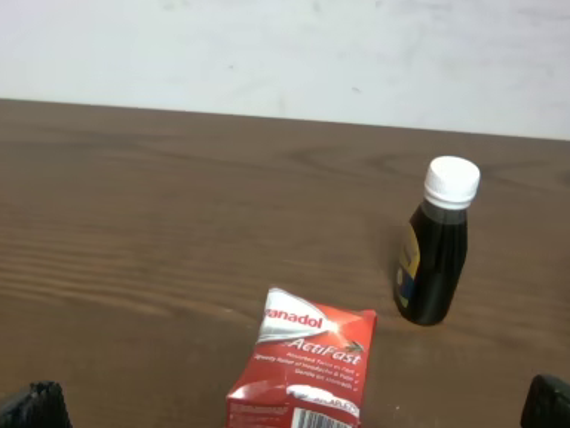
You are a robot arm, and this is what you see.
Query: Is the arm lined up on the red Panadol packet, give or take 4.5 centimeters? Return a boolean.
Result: False
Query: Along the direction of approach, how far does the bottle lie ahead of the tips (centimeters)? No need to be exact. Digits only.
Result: 19
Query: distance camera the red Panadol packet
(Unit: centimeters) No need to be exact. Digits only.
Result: 24
